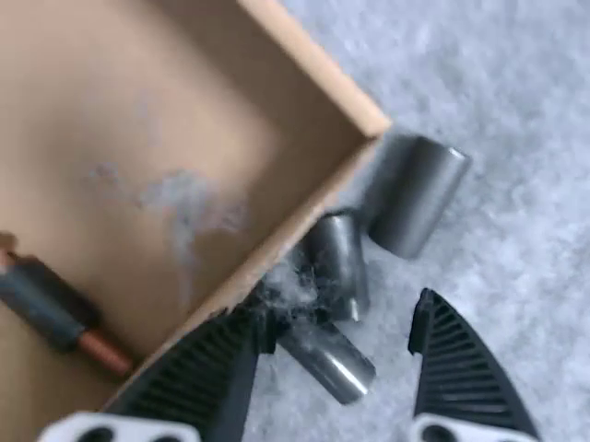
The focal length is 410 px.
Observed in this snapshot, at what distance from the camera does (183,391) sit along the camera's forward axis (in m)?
0.09

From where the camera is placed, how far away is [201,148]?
144mm

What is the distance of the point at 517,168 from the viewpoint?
0.412 feet

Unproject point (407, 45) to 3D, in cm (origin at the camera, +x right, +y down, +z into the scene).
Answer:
(3.0, -5.2, 12.4)

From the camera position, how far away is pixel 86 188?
0.16 meters

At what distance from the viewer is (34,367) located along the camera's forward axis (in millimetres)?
147

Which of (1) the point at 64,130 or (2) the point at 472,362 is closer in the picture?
(2) the point at 472,362

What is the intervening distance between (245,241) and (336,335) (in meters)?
0.04

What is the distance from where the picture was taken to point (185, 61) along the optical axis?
14.0cm

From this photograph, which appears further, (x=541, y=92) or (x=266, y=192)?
(x=266, y=192)

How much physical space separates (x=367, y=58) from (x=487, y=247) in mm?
70

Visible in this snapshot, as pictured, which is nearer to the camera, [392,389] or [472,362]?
[472,362]

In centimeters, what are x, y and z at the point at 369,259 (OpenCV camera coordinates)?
(2.1, 1.3, 14.1)

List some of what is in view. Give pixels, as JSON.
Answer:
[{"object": "cardboard box", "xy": [324, 71]}]

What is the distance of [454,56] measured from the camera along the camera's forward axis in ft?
0.40

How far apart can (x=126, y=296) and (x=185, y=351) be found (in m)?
0.08

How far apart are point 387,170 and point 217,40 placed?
0.07 meters

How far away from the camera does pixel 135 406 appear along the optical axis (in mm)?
79
